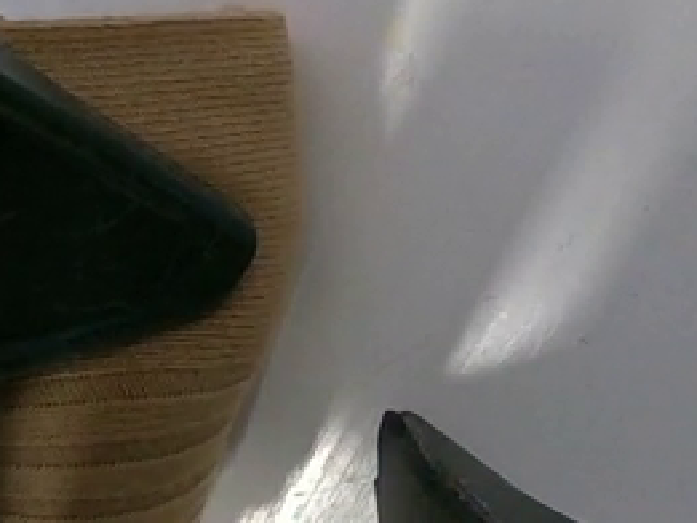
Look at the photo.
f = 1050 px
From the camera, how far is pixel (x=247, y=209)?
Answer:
12.8 cm.
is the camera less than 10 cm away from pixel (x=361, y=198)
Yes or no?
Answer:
No.
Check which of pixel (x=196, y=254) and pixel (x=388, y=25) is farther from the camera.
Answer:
Pixel (x=388, y=25).
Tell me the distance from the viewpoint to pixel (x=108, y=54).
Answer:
11.8 cm.
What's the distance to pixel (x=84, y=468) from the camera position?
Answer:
12.6 cm.
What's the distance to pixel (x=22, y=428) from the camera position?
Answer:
12.2 cm.
